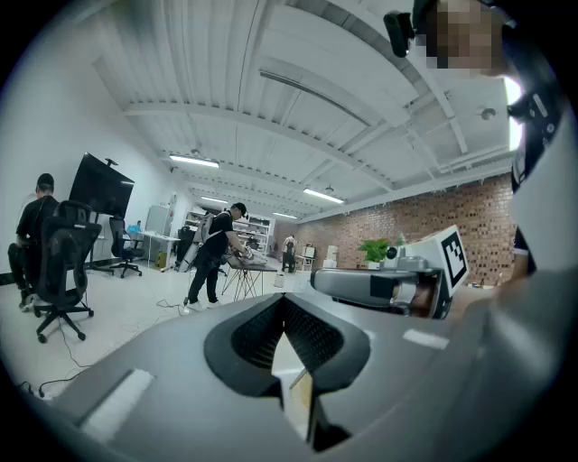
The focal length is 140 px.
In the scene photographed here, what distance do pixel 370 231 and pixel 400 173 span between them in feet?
4.98

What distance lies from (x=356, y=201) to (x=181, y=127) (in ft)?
15.38

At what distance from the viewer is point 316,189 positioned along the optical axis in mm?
3913

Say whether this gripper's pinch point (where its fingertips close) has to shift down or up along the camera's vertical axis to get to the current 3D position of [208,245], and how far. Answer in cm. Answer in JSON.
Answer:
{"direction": "down", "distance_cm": 13.0}

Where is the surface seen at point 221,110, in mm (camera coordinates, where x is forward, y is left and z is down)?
(1572, 954, -1819)

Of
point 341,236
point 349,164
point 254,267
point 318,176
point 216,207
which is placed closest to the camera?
point 254,267

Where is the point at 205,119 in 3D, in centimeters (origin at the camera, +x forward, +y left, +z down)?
(176.6, 135.4, -189.8)

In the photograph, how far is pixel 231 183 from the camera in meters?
4.46

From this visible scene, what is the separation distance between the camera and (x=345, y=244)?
3.86m

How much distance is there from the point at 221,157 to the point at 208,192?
7.387ft

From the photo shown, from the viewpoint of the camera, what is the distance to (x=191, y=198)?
461.4 centimetres

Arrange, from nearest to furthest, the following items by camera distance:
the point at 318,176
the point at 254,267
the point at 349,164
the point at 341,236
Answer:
the point at 254,267
the point at 349,164
the point at 318,176
the point at 341,236

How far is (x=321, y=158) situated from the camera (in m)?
2.56

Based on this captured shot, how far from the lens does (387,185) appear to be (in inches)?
102.94

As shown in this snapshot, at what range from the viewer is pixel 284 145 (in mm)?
2366

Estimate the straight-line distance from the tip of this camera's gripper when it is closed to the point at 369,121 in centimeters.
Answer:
219.8

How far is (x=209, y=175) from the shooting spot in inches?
156.89

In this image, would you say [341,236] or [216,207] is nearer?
[341,236]

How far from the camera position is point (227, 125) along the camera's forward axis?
1.95m

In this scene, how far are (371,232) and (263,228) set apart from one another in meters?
3.58

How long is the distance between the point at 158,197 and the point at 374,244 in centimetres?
476.0

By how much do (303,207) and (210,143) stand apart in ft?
11.90

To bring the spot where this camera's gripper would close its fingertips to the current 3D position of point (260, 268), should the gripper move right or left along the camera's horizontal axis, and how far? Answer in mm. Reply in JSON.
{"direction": "left", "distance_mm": 308}

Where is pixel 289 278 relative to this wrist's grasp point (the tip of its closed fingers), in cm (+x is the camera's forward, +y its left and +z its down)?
(405.7, -13.8, 146.6)

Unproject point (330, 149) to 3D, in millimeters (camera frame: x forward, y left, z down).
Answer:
(2125, -790, -1415)

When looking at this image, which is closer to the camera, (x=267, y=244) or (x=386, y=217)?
(x=386, y=217)
